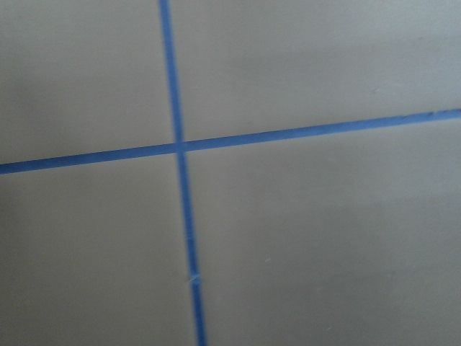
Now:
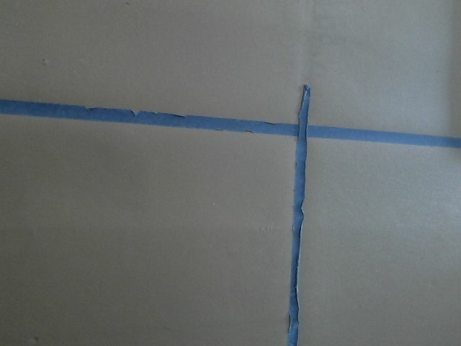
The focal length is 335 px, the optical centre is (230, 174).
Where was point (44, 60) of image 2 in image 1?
[369, 90]
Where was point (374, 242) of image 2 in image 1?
out of view
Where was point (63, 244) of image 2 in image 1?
[397, 209]
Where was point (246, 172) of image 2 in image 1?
out of view
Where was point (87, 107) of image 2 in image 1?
[399, 115]
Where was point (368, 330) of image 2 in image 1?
out of view
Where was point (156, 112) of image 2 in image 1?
[443, 110]
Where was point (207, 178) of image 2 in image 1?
out of view
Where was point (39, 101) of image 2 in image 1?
[370, 117]
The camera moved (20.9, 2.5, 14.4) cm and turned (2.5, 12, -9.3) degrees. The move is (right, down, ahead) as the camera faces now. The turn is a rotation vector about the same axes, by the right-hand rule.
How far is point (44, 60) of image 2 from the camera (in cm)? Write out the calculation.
Match in image 1: (369, 90)
Lens distortion: small
Without the rotation = (369, 90) rotated by (-2.5, -12, 9.3) degrees = (301, 127)
Shift in x = 301 - 44 = 257 px
Pixels from centre = 301 - 230 = 71 px
Depth = (focal length × move right - pixels from centre × move ahead) / shift = (335 × 20.9 - 71 × 14.4) / 257 = (7001.5 - 1022.4) / 257 = 5979.1 / 257 = 23.3 cm
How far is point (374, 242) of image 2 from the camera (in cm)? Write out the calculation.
Match in image 1: out of view, so can't triangulate
Depth by eye ≈ 30.4 cm
